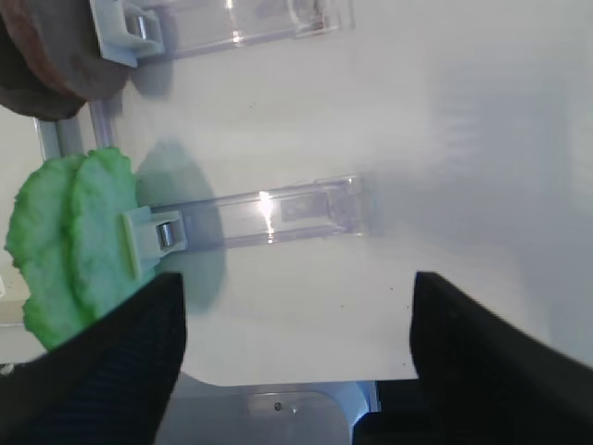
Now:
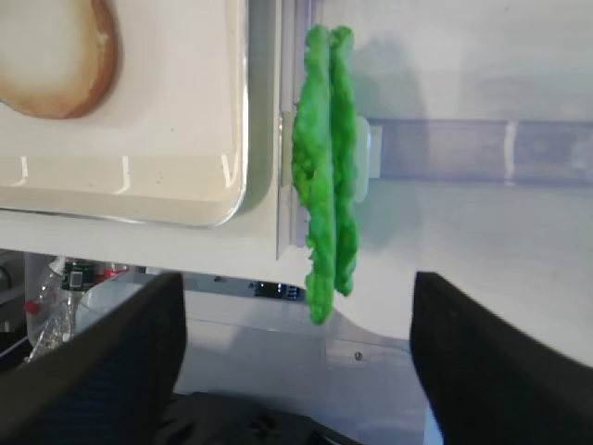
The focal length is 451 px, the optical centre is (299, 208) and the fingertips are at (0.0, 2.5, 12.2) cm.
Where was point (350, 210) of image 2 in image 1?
[88, 298]
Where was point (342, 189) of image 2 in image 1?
[74, 284]
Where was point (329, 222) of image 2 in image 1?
[43, 314]
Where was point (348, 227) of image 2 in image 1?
[91, 311]
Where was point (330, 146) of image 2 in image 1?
[55, 253]
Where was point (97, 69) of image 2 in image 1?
out of view
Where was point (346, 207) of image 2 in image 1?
[82, 297]
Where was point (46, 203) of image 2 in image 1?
out of view
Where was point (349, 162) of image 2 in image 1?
[75, 261]
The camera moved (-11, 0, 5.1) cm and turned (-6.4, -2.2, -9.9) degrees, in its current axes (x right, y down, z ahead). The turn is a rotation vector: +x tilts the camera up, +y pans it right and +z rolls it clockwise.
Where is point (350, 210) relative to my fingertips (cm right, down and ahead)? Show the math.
Match in image 1: (88, 298)
Lens distortion: small
Corrected for the turn = (88, 298) rotated by (6.4, 2.2, 9.9) degrees = (103, 211)
Shift in x = 103 - 350 = -247 px
Pixels from centre = 103 - 299 = -196 px
Depth = (focal length * move right - pixels from centre * move ahead) / shift = (451 * (-11) - (-196) * 5.1) / (-247) = (-4961 - (-999.6)) / (-247) = -3961.4 / (-247) = 16.0 cm
Right of the camera = (x - centre x) * depth / focal length = (350 - 299) * 16.0 / 451 = 1.8 cm
Down from the camera = (y - centre y) * depth / focal length = (210 - 208) * 16.0 / 451 = 0.1 cm
Offset = (right, down, depth) - fingertips = (1.8, 0.1, 16.0) - (0.0, 2.5, 12.2) = (1.8, -2.4, 3.8) cm
Would the fingertips close on that exact spot? no
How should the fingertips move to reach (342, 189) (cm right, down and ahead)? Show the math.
Match in image 1: (74, 284)
Lens distortion: small
Corrected for the turn = (74, 284) rotated by (6.4, 2.2, 9.9) degrees = (92, 195)
Shift in x = 92 - 342 = -250 px
Pixels from centre = 92 - 299 = -207 px
Depth = (focal length * move right - pixels from centre * move ahead) / shift = (451 * (-11) - (-207) * 5.1) / (-250) = (-4961 - (-1055.7)) / (-250) = -3905.3 / (-250) = 15.6 cm
Right of the camera = (x - centre x) * depth / focal length = (342 - 299) * 15.6 / 451 = 1.5 cm
Down from the camera = (y - centre y) * depth / focal length = (189 - 208) * 15.6 / 451 = -0.7 cm
Offset = (right, down, depth) - fingertips = (1.5, -0.7, 15.6) - (0.0, 2.5, 12.2) = (1.5, -3.2, 3.4) cm
Would the fingertips close on that exact spot? no
